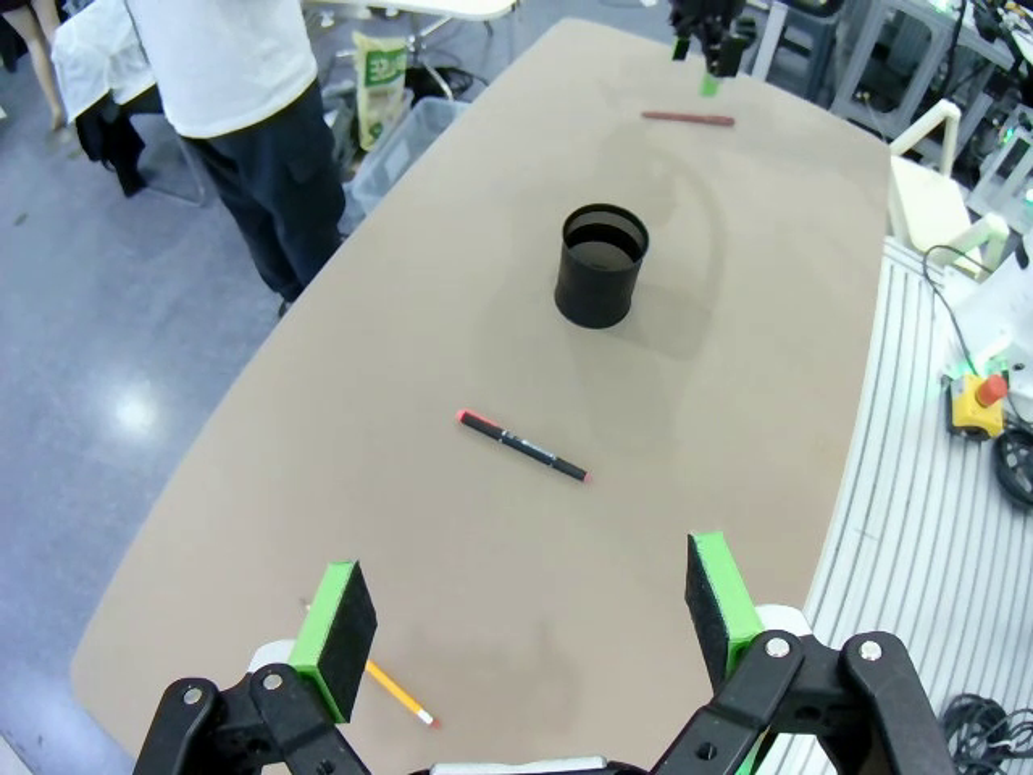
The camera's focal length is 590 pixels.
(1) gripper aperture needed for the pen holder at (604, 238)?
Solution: The pen holder at (604, 238): about 7.2 centimetres.
